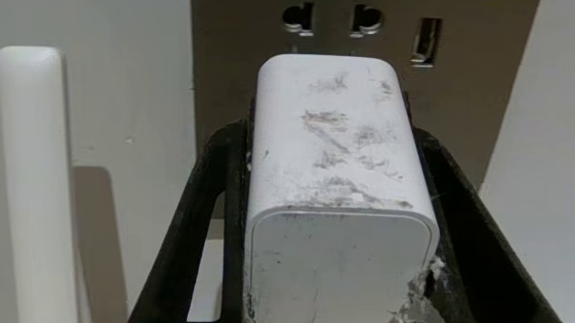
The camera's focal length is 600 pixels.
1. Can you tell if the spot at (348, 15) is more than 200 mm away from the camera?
No.
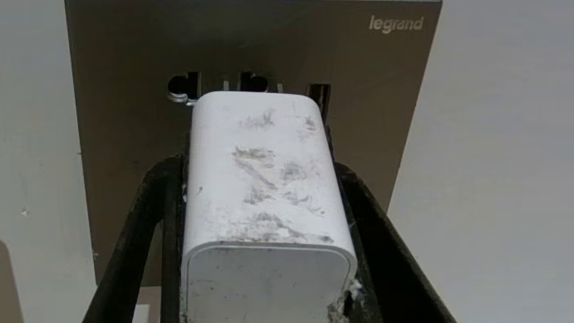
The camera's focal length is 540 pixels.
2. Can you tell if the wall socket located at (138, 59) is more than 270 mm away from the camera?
No.
